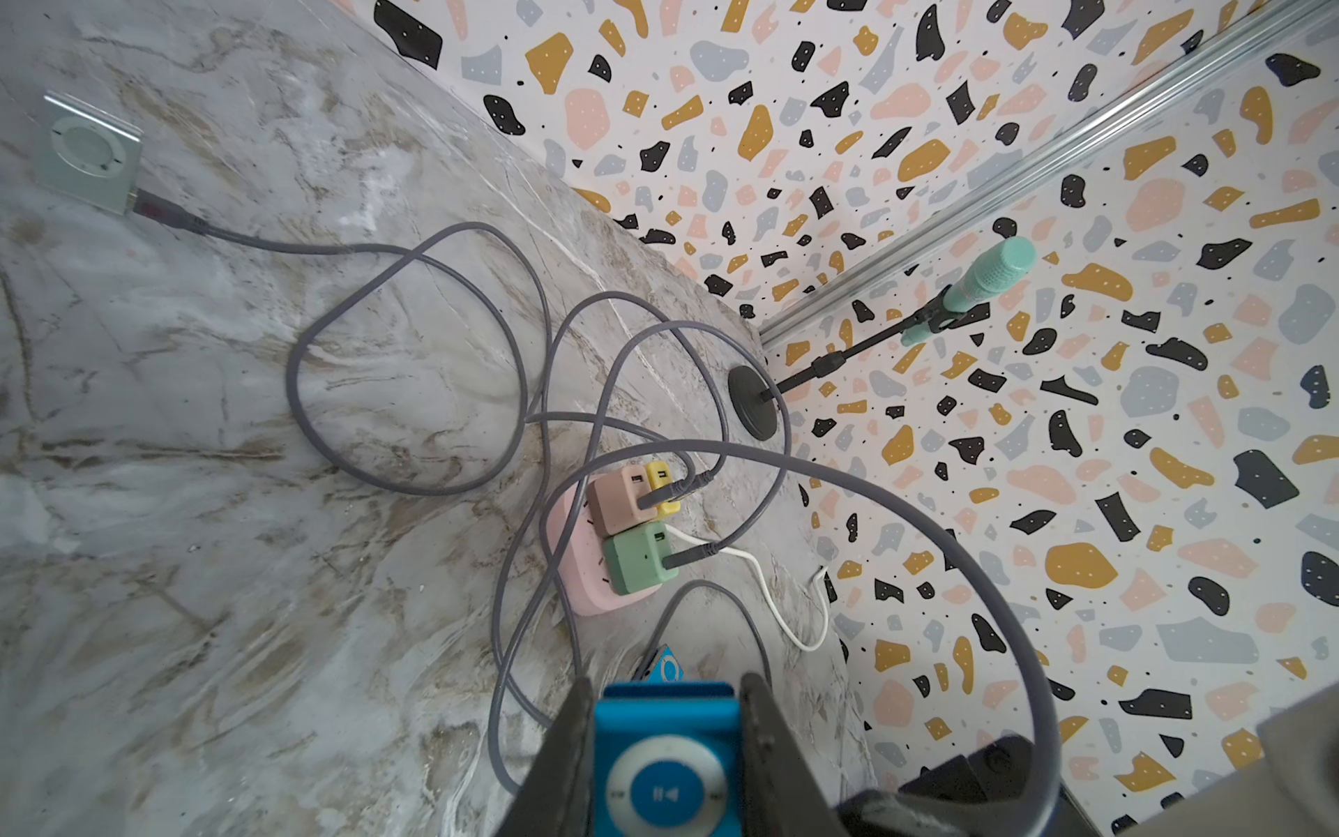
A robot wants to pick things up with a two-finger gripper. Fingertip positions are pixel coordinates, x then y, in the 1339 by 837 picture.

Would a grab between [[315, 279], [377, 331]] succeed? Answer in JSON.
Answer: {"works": true}

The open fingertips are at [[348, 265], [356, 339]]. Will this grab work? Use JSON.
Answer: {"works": false, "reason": "slips"}

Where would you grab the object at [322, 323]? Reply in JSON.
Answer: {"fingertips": [[312, 269], [390, 331]]}

